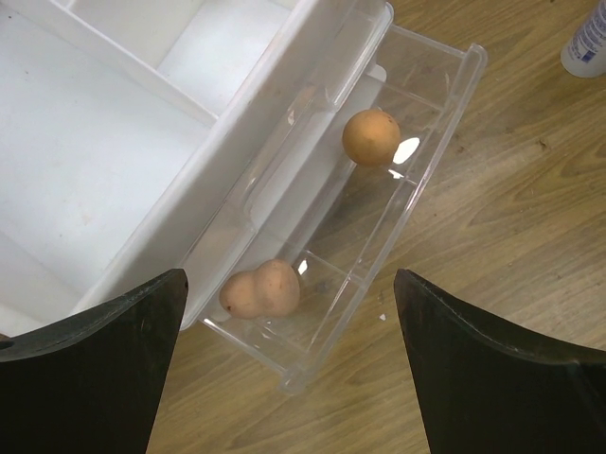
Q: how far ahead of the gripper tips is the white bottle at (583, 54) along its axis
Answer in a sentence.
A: Projected onto the approach axis, the distance from the fingertips to the white bottle at (583, 54) comes to 0.236 meters.
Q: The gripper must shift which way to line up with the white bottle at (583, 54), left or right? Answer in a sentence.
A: To grasp the white bottle at (583, 54), the jaws have to slide right.
